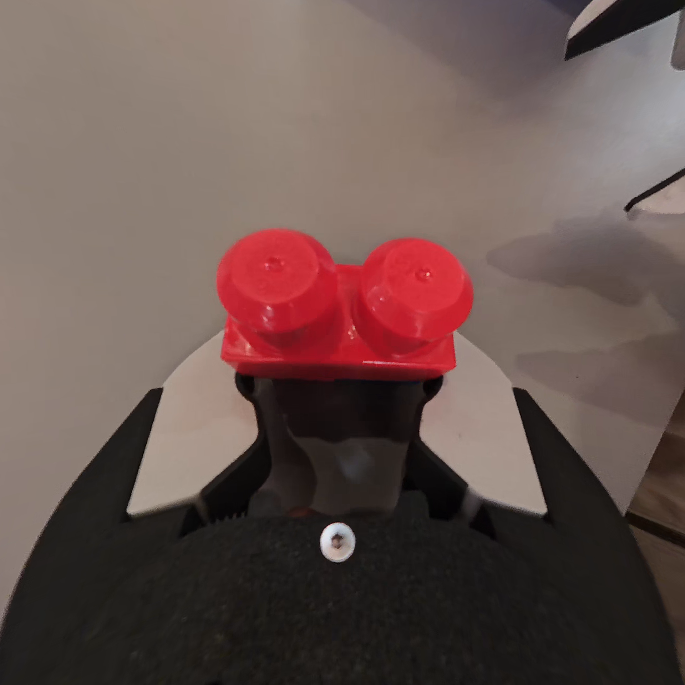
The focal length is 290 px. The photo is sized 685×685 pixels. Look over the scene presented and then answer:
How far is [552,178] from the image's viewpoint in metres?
0.17

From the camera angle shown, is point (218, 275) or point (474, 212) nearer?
point (218, 275)

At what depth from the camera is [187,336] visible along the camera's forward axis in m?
0.14

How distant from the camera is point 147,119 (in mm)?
162

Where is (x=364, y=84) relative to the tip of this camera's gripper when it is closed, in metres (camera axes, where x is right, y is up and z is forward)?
(0.014, 0.144, 0.028)

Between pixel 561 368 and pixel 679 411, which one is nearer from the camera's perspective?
pixel 561 368

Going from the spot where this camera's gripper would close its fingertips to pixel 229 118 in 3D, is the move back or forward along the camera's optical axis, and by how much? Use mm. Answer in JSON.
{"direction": "forward", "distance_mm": 21}

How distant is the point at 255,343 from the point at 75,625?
0.06 m

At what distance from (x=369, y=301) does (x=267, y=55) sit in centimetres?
20.2

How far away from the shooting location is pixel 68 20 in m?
0.17

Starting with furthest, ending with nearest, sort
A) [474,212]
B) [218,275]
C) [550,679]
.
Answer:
1. [474,212]
2. [218,275]
3. [550,679]

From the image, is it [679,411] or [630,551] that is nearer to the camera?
[630,551]

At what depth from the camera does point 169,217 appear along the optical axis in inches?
6.00

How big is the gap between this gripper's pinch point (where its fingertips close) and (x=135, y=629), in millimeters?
118

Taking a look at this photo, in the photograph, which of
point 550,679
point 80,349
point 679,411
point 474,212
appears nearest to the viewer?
point 550,679

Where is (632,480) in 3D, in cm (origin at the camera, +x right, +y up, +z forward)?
(13.9, -6.6, 13.7)

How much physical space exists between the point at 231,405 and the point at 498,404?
0.07m

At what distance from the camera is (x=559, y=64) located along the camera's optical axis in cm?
17.9

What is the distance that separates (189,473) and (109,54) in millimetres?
246

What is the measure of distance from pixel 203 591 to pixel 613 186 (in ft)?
0.82

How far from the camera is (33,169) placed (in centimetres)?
15.4

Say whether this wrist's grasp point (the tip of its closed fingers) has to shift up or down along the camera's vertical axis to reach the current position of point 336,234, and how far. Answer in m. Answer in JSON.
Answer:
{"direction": "up", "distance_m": 0.048}

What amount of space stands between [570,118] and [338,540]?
9.83 inches

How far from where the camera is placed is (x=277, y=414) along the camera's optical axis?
13.7 cm

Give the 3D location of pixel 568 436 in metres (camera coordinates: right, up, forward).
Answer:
(0.110, -0.046, 0.140)

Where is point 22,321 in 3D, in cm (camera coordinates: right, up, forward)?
(-15.6, 1.0, 14.0)

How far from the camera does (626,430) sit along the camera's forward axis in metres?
0.14
